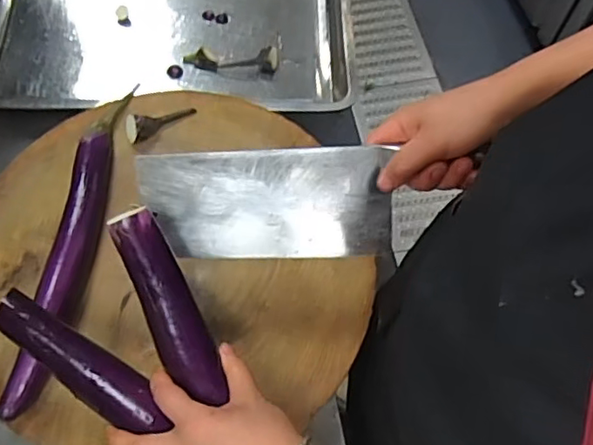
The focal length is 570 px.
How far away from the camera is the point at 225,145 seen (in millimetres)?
734

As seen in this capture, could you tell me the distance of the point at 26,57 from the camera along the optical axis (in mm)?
875

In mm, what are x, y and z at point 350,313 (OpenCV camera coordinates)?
(59, 101, 638)

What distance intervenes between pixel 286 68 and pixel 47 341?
23.11 inches

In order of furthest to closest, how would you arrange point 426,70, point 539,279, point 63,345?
1. point 426,70
2. point 63,345
3. point 539,279

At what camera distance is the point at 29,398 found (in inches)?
21.76

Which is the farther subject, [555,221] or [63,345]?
[63,345]

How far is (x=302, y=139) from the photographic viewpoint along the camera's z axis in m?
0.73

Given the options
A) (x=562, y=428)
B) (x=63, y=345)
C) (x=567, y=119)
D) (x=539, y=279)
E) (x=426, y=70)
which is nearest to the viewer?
(x=562, y=428)

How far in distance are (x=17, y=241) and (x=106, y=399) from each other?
284mm

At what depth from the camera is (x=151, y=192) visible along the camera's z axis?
1.704ft

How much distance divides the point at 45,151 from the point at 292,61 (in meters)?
0.40

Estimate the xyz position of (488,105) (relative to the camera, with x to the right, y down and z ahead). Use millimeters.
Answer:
(149, -91, 462)

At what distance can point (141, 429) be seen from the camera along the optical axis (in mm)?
465

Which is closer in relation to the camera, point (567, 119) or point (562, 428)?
point (562, 428)

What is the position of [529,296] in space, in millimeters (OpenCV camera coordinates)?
(101, 32, 255)

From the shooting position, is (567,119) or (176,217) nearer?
(567,119)

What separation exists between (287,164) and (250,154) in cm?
3.5

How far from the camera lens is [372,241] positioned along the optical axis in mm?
531

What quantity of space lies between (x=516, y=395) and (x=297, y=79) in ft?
2.38

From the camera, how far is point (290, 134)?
0.74 metres

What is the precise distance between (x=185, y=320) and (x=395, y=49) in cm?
175.0

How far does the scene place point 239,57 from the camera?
2.934 feet
